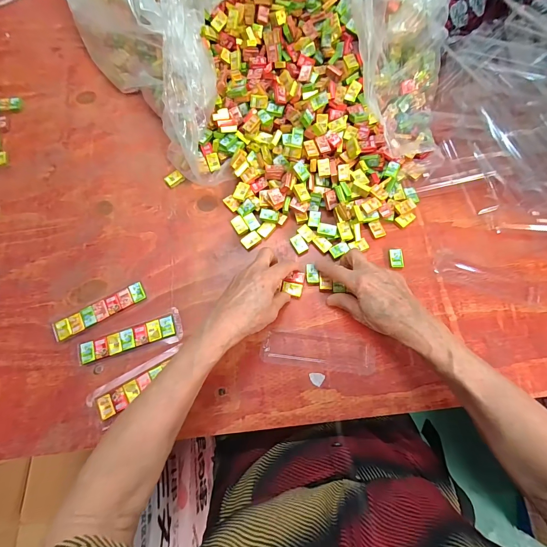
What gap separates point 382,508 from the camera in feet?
0.906

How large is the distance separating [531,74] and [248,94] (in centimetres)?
40.4

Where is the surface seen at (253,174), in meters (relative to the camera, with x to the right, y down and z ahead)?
(-0.029, -0.143, 0.444)

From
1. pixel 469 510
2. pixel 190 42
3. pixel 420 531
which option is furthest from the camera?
pixel 190 42

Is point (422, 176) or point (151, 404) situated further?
point (422, 176)

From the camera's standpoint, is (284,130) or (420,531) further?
(284,130)

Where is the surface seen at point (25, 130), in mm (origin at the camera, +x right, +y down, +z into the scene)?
(-410, -236, 508)

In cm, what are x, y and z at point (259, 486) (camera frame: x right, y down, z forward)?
(-1.6, 25.1, 36.1)

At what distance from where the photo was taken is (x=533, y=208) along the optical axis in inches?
16.48

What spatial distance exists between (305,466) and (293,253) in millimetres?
262

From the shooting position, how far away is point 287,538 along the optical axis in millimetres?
247

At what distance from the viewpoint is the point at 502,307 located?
1.298 feet

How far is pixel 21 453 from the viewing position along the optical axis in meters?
0.363

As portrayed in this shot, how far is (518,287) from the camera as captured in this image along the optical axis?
400 mm

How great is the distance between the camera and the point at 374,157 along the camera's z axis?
44.2 cm

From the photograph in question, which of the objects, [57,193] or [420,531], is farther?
[57,193]

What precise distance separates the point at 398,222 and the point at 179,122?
1.080ft

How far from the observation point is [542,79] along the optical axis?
16.79 inches

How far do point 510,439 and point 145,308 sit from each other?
1.378 ft

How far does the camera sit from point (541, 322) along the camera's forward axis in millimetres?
388

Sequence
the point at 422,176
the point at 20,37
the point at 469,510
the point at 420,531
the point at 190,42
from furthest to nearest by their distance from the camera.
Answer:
the point at 20,37, the point at 422,176, the point at 190,42, the point at 469,510, the point at 420,531

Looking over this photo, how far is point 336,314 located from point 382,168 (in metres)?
0.232

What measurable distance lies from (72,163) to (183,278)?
280 mm
